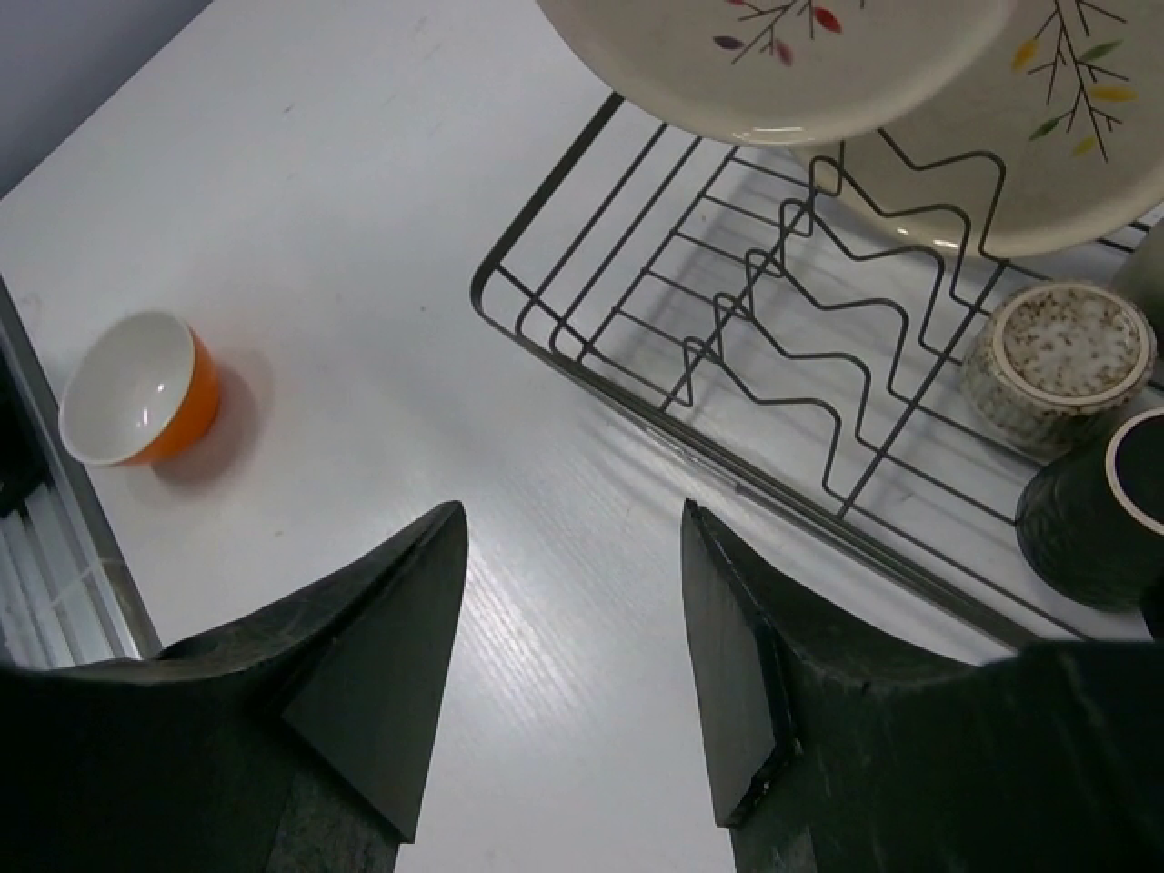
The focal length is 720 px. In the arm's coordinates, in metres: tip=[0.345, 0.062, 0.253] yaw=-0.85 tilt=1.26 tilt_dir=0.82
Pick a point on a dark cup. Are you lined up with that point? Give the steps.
Dark cup: at (1088, 522)
Going straight down, the gripper lands at: (730, 634)
Error right in the picture ≈ 0.146 m
Error up in the picture ≈ 0.028 m
Picture right, in the arm's axes = (cos(yaw), sin(yaw)) = (cos(-0.85), sin(-0.85)) = (0.660, -0.751)
Picture up, in the arm's axes = (-sin(yaw), cos(yaw)) = (0.751, 0.660)
Move = error right × picture right + error up × picture up = 0.146 × (0.660, -0.751) + 0.028 × (0.751, 0.660) = (0.117, -0.091) m
New position = tip + move = (0.345, 0.062) + (0.117, -0.091) = (0.462, -0.029) m
Length of the move = √(0.117² + (-0.091)²) = 0.148 m
Lined up (within 0.02 m)? 0.148 ≥ 0.02, so no
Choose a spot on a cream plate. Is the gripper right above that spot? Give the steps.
Cream plate: at (737, 71)
Going straight down, the gripper lands at: (730, 634)
Error right in the picture ≈ 0.037 m
Error up in the picture ≈ 0.207 m
Picture right, in the arm's axes = (cos(yaw), sin(yaw)) = (cos(-0.85), sin(-0.85)) = (0.660, -0.751)
Picture up, in the arm's axes = (-sin(yaw), cos(yaw)) = (0.751, 0.660)
Move = error right × picture right + error up × picture up = 0.037 × (0.660, -0.751) + 0.207 × (0.751, 0.660) = (0.180, 0.109) m
New position = tip + move = (0.345, 0.062) + (0.180, 0.109) = (0.525, 0.171) m
Length of the move = √(0.180² + 0.109²) = 0.210 m
Lined up (within 0.02 m)? 0.210 ≥ 0.02, so no
